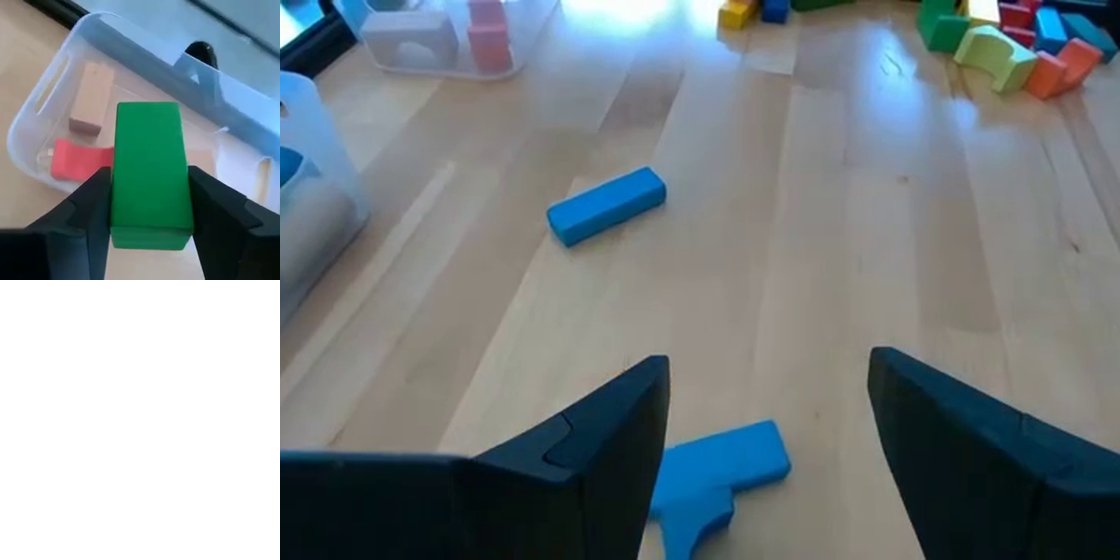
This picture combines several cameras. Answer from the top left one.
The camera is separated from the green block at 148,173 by 0.099m.
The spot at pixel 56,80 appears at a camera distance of 0.253m.
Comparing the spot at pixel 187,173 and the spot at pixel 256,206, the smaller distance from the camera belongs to the spot at pixel 256,206.
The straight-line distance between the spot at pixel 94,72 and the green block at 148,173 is 0.162m.
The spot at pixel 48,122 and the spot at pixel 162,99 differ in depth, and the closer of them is the spot at pixel 48,122.
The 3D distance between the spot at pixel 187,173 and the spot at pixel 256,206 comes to 0.031m.
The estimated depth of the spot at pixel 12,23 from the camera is 0.253m.
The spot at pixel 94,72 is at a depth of 0.234m.
